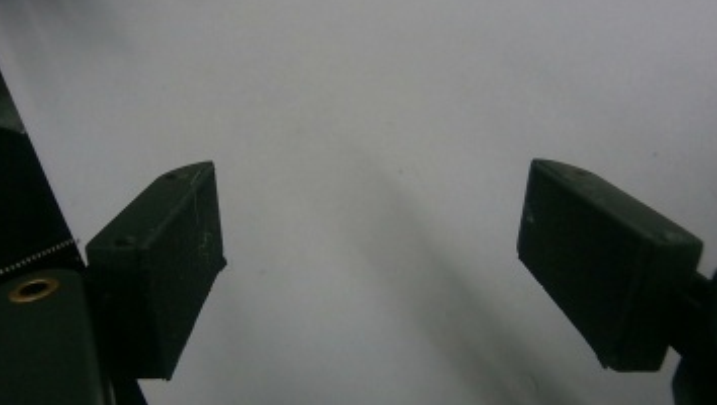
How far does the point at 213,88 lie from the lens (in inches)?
8.18

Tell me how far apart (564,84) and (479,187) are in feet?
0.181

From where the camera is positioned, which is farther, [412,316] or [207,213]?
[412,316]

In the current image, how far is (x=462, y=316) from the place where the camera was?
0.142 meters

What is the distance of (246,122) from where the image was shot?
7.66 inches

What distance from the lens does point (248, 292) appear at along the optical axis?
159 millimetres

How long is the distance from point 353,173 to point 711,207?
11.8cm

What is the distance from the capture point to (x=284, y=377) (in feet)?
0.471

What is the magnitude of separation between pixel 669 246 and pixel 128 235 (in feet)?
0.281

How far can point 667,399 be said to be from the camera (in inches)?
4.82

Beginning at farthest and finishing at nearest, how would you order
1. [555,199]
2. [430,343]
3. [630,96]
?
[630,96], [430,343], [555,199]

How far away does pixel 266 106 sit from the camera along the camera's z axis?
19.6 centimetres

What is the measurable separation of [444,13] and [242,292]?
15.0cm

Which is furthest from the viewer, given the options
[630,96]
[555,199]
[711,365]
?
[630,96]

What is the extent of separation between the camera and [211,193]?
9.5 centimetres

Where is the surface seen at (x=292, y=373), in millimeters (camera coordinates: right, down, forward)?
(-22, 56, 144)

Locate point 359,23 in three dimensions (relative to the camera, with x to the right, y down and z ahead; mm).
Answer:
(0, -85, 208)

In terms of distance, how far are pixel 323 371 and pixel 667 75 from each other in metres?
0.162

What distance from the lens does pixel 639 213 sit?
0.078m

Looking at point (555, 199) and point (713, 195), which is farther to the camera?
point (713, 195)

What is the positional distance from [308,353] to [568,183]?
0.097m

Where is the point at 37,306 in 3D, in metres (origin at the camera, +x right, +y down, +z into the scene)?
(-0.048, 0.016, 0.063)

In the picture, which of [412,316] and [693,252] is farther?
[412,316]
